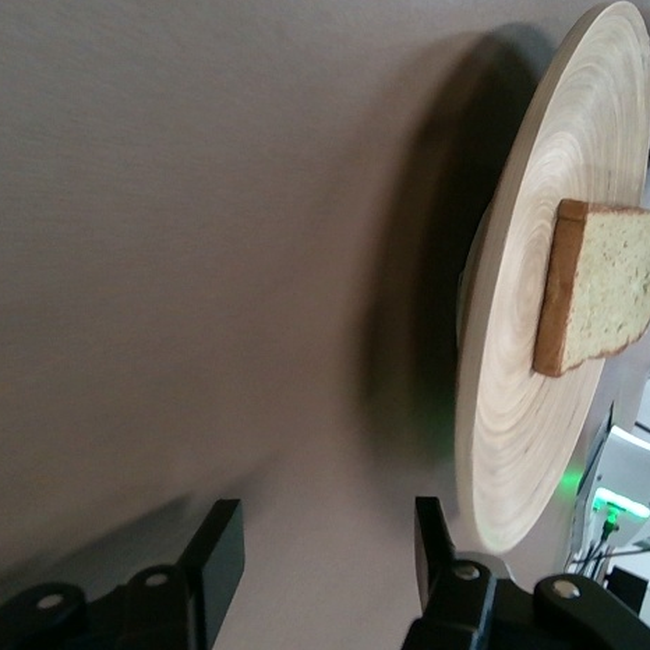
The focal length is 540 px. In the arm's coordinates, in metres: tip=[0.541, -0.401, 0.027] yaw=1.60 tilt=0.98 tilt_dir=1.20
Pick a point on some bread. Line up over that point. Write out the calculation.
Bread: pixel (608, 248)
Spot straight below the gripper: (263, 489)
Error right in the image: about 0.237 m
Error up in the image: about 0.031 m
Image right, in the arm's axes = (cos(yaw), sin(yaw)) = (cos(1.60), sin(1.60)) = (-0.029, 1.000)
Image up, in the arm's axes = (-sin(yaw), cos(yaw)) = (-1.000, -0.029)
Move = error right * image right + error up * image up = 0.237 * (-0.029, 1.000) + 0.031 * (-1.000, -0.029) = (-0.038, 0.236) m
Goal = tip + move = (0.541, -0.401) + (-0.038, 0.236) = (0.503, -0.165) m
Distance to move = sqrt((-0.038)^2 + 0.236^2) = 0.239 m
Lined up already (within 0.02 m)? 0.239 >= 0.02, so no
